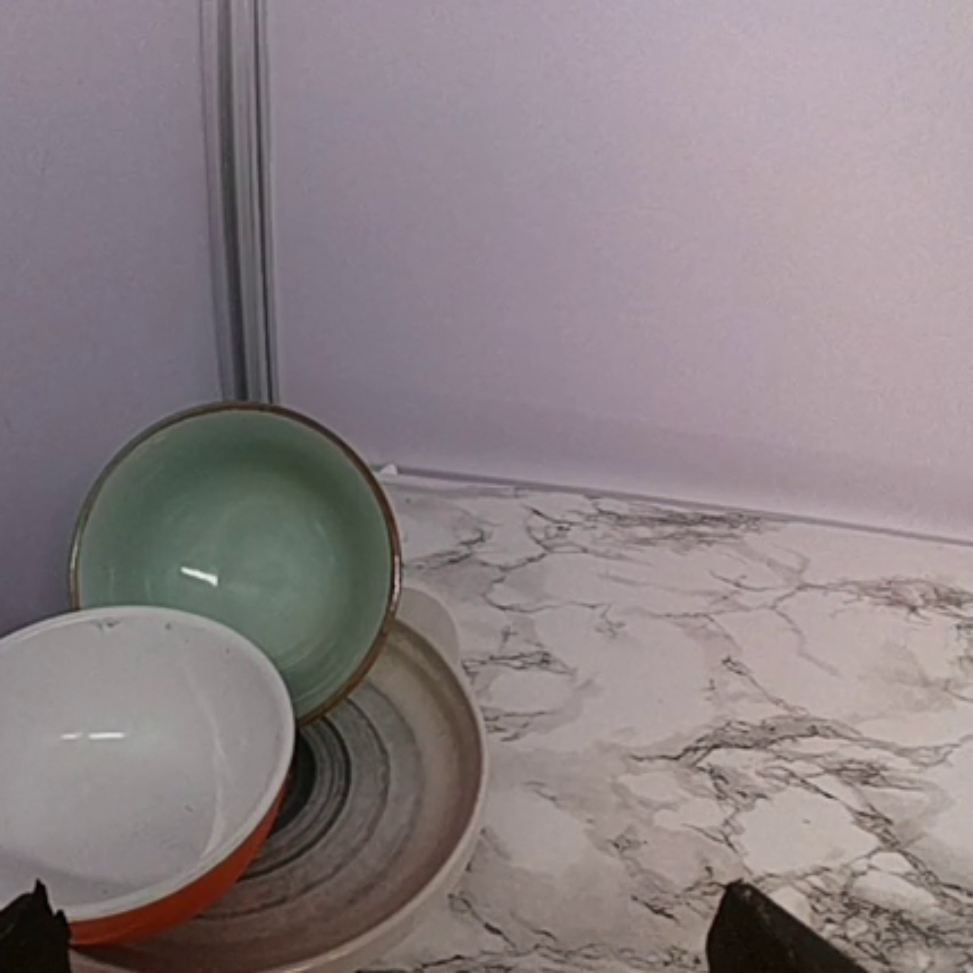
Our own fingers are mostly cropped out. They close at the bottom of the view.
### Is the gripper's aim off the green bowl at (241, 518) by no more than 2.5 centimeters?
nope

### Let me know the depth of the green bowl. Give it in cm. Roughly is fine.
From the viewpoint of this photo, the green bowl is 29 centimeters away.

